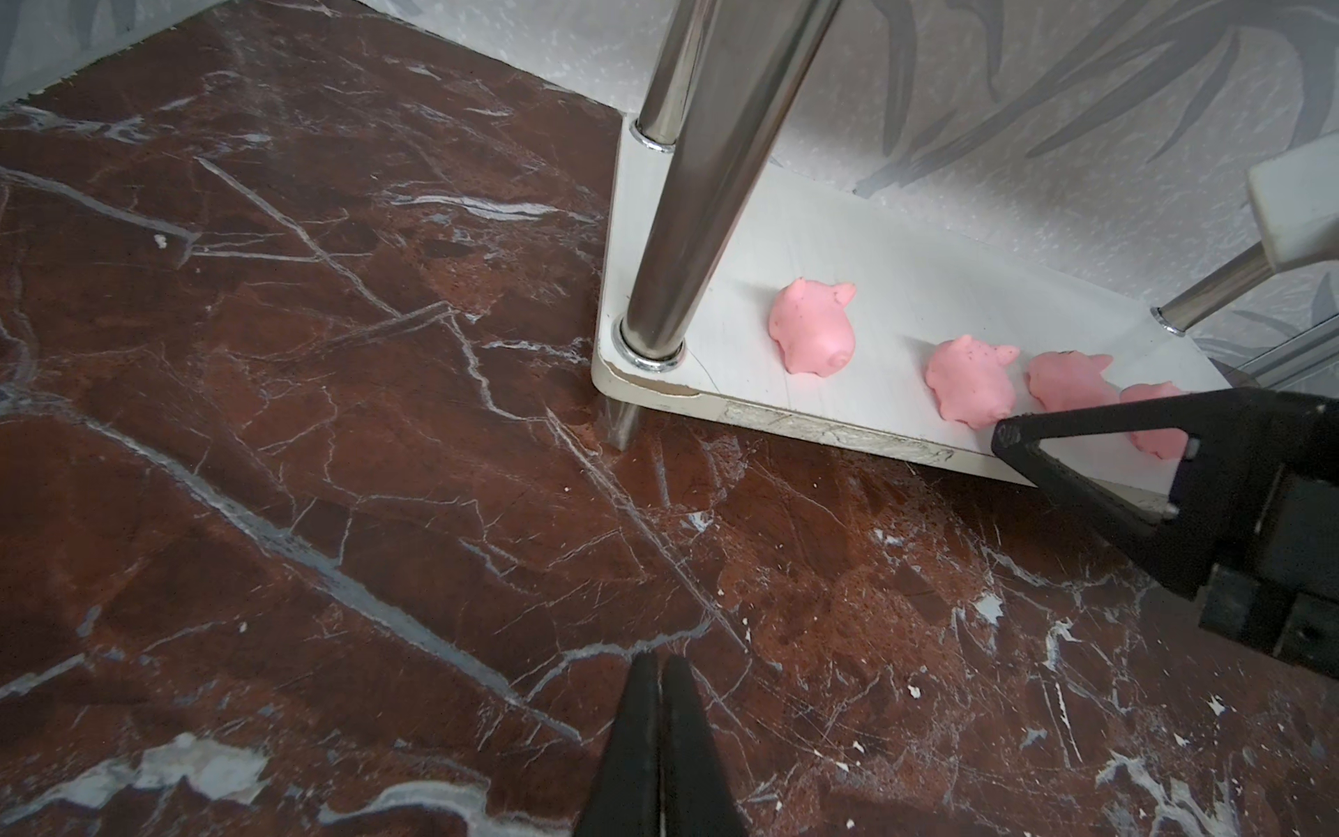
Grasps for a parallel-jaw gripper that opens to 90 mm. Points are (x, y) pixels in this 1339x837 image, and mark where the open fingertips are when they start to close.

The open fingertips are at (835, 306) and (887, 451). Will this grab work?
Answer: No

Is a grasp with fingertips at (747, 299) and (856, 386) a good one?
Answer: Yes

